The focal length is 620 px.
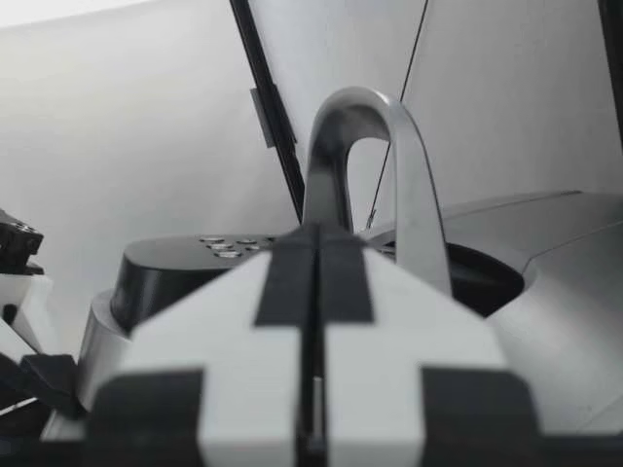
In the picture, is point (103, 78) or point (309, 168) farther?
point (103, 78)

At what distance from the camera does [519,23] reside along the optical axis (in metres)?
0.385

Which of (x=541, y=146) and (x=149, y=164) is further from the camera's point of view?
(x=149, y=164)

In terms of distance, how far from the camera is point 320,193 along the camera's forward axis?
0.299 m

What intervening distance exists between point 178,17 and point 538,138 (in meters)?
0.521

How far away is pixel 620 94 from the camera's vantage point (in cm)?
31.1

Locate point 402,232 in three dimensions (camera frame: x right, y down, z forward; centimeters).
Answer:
(3.1, -0.3, 20.7)

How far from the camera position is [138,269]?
22.0 cm

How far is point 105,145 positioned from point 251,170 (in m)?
0.197

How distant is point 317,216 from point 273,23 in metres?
0.485

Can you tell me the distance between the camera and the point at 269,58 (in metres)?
0.775

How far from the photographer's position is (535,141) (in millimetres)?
415

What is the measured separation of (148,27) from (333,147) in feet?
1.871

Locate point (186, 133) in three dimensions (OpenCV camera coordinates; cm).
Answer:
(-16.3, -14.5, 82.9)

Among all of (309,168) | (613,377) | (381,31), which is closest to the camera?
(613,377)

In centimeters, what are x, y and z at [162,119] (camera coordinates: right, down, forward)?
(-19.4, -16.3, 81.9)

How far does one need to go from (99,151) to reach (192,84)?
15.8cm

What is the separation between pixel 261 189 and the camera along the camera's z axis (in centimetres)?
86.5

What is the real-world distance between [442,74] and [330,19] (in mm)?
166

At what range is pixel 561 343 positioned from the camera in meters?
0.210

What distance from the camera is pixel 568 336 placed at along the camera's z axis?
0.212 meters

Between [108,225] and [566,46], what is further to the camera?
[108,225]

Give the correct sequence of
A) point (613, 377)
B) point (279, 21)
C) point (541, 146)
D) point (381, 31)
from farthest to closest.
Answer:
point (279, 21)
point (381, 31)
point (541, 146)
point (613, 377)
